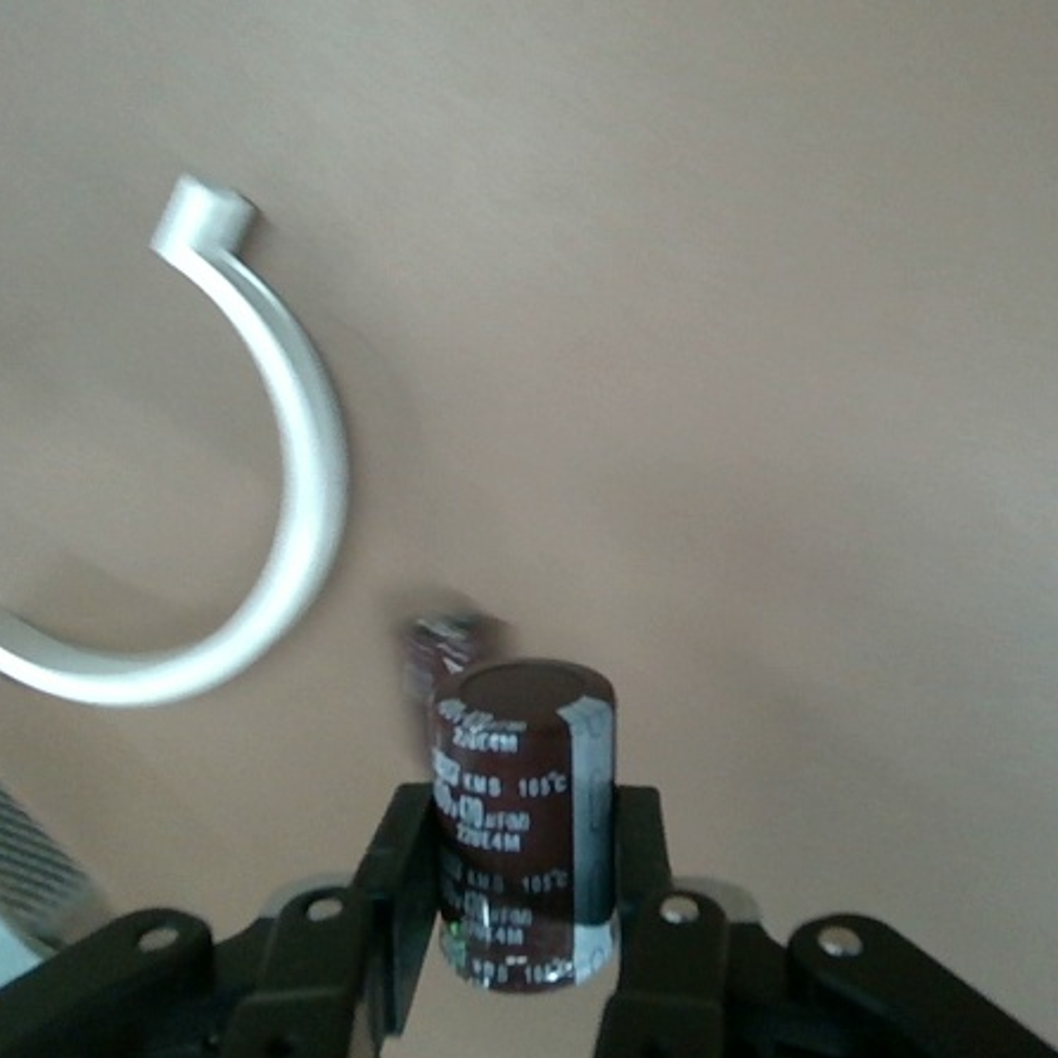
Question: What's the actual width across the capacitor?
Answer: 28 mm or so.

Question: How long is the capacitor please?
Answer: I'd put the capacitor at 52 mm.

